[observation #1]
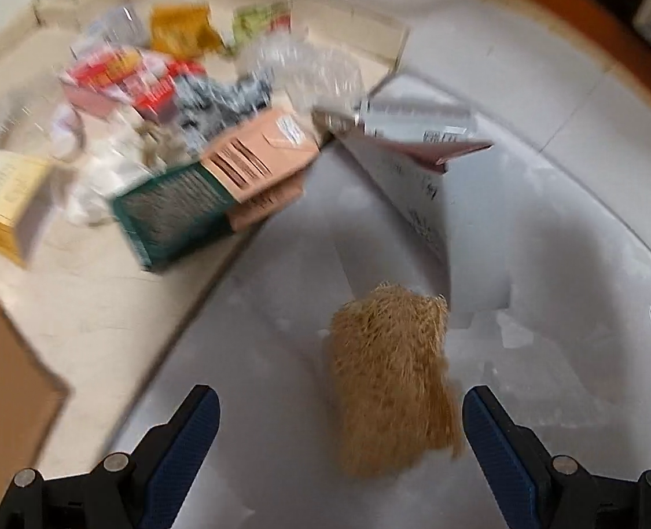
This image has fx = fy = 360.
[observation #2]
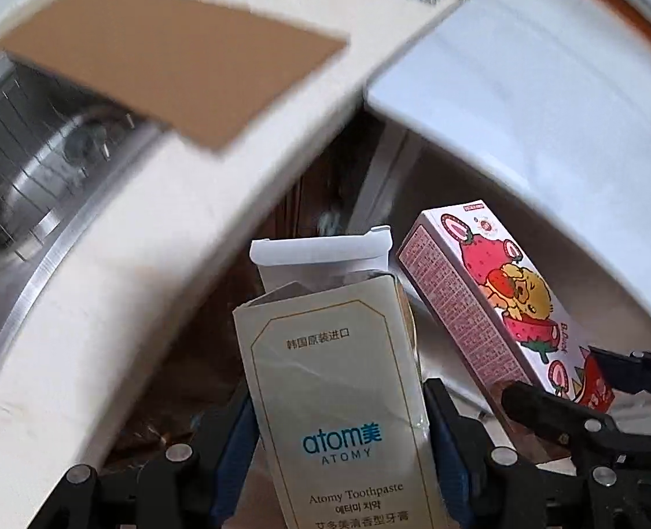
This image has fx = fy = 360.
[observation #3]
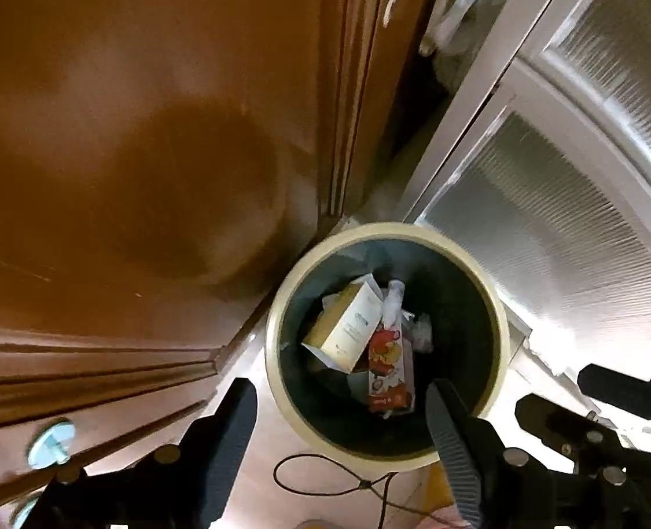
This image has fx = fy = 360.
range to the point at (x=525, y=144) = 24.7 centimeters
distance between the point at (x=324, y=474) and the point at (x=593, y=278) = 47.5 centimeters
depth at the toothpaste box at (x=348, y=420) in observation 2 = 8.8 centimeters
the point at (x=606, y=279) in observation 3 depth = 28.2 centimeters
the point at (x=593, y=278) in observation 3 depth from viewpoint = 30.0 centimeters
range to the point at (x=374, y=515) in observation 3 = 47.5 centimeters
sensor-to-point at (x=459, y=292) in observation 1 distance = 16.3 centimeters
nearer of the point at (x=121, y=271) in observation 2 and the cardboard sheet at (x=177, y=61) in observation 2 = the point at (x=121, y=271) in observation 2
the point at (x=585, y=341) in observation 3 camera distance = 38.4 centimeters
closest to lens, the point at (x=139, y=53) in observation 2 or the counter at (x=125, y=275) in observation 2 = the counter at (x=125, y=275) in observation 2
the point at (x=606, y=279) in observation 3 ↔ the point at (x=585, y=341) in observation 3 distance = 15.1 centimeters
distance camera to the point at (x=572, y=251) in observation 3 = 30.2 centimeters
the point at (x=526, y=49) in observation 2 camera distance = 35.0 centimeters
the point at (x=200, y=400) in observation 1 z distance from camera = 9.7 centimeters
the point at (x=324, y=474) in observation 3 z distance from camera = 49.5 centimeters
